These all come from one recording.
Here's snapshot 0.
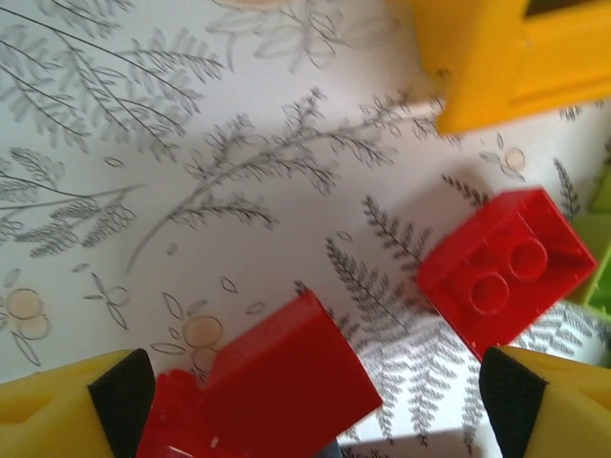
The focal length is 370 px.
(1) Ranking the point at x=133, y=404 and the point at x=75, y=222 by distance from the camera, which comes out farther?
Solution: Of the point at x=133, y=404 and the point at x=75, y=222, the camera is farther from the point at x=75, y=222.
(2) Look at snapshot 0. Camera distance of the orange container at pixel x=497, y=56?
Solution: The photo places the orange container at pixel x=497, y=56 at a depth of 8.3 cm.
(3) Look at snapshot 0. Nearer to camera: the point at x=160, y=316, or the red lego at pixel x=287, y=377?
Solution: The point at x=160, y=316 and the red lego at pixel x=287, y=377 differ in depth, and the closer of them is the red lego at pixel x=287, y=377.
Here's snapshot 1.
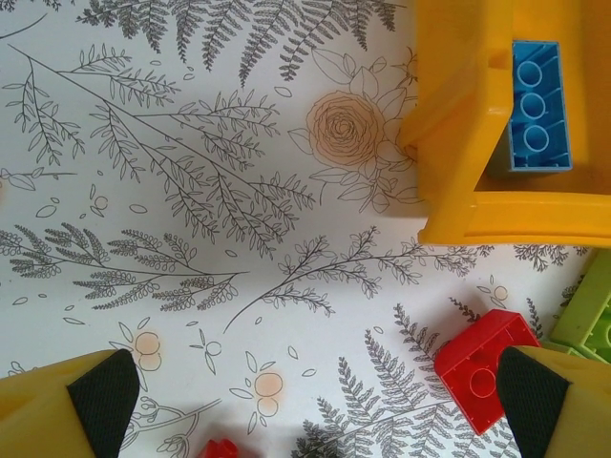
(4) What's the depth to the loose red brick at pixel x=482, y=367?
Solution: The loose red brick at pixel x=482, y=367 lies at roughly 16.4 cm from the camera.
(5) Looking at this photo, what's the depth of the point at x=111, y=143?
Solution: The point at x=111, y=143 has a depth from the camera of 17.3 cm.
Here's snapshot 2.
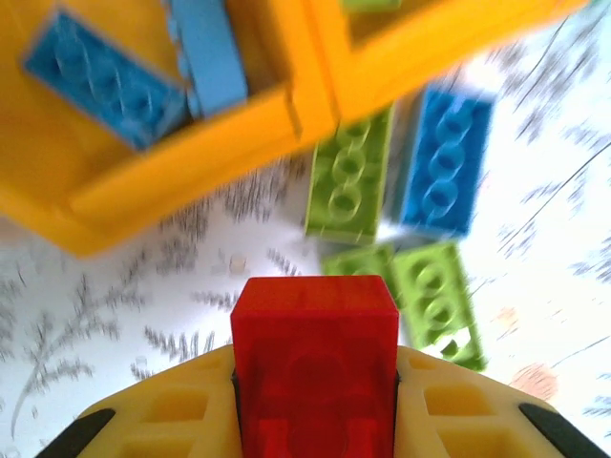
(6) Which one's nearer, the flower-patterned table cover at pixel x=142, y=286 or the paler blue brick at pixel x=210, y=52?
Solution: Comparing how far the flower-patterned table cover at pixel x=142, y=286 and the paler blue brick at pixel x=210, y=52 are from the camera, the nearer is the paler blue brick.
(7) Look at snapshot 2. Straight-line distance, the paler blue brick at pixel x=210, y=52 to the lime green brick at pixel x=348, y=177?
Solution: Measured in 3D, the distance from the paler blue brick at pixel x=210, y=52 to the lime green brick at pixel x=348, y=177 is 7.6 cm.
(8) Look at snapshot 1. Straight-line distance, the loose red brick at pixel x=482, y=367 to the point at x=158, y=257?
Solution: The distance from the loose red brick at pixel x=482, y=367 to the point at x=158, y=257 is 15.5 cm.
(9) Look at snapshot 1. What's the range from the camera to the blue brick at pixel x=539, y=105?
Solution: From the lens, the blue brick at pixel x=539, y=105 is about 17.7 cm away.
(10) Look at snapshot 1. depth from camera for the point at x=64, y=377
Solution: The point at x=64, y=377 lies at roughly 7.5 cm from the camera.
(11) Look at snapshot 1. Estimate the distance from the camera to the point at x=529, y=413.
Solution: The camera sees the point at x=529, y=413 at a depth of 8.1 cm.
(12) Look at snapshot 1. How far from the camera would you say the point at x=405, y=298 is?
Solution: Looking through the camera, the point at x=405, y=298 is about 18.4 cm away.
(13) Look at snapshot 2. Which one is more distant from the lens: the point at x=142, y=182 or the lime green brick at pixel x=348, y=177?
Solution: Of the pair the point at x=142, y=182 and the lime green brick at pixel x=348, y=177, the one farther out is the lime green brick at pixel x=348, y=177.
